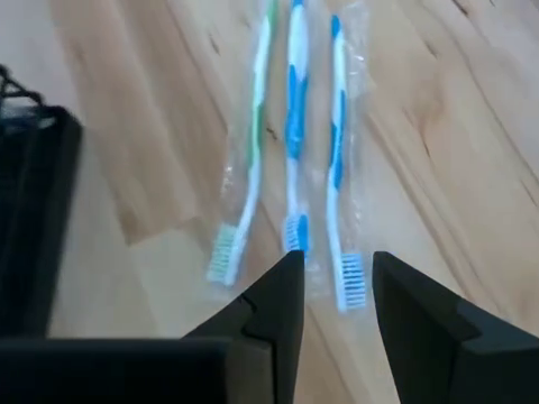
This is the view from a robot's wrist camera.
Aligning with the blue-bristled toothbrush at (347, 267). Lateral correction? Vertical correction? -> right by 0.012 metres, down by 0.042 metres
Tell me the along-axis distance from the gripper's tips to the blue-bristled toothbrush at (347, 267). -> 0.070 metres
